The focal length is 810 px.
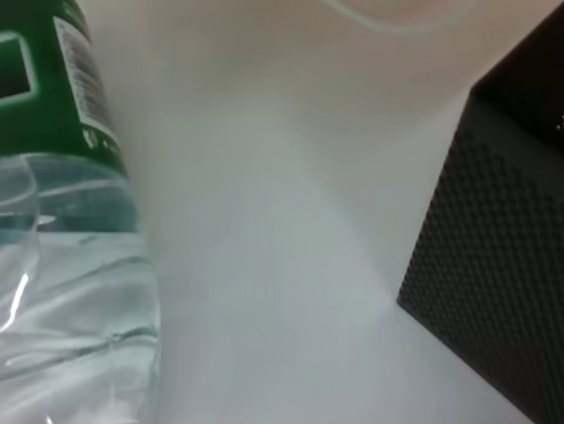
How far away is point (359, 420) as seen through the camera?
214 mm

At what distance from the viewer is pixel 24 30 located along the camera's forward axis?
199 mm

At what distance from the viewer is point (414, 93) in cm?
25.3

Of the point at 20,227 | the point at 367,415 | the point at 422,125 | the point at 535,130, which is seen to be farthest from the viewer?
the point at 422,125

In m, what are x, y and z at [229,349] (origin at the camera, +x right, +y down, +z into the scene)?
(-0.014, 0.038, 0.223)

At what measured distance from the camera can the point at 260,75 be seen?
0.845 ft

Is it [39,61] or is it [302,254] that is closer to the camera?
[39,61]

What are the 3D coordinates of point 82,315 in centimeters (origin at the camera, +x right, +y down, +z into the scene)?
(-4.3, 2.2, 17.4)

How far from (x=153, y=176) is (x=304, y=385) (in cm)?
7.8

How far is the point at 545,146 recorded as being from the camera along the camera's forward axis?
0.12 meters

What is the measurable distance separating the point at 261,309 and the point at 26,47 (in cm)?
9.2

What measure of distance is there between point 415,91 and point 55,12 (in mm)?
109

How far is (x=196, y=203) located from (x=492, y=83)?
13.0 cm

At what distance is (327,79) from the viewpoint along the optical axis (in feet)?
0.84

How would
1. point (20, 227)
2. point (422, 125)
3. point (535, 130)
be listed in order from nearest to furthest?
point (535, 130)
point (20, 227)
point (422, 125)

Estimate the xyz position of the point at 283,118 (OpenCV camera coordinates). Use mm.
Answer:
(0, -29, 251)

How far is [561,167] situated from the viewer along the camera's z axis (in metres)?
0.12

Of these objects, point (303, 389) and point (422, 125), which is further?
point (422, 125)

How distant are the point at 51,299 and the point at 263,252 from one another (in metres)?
0.07

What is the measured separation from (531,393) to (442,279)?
0.04 m

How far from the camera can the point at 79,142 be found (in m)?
0.19

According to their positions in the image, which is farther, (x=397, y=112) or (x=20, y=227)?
(x=397, y=112)

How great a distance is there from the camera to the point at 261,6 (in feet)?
0.88
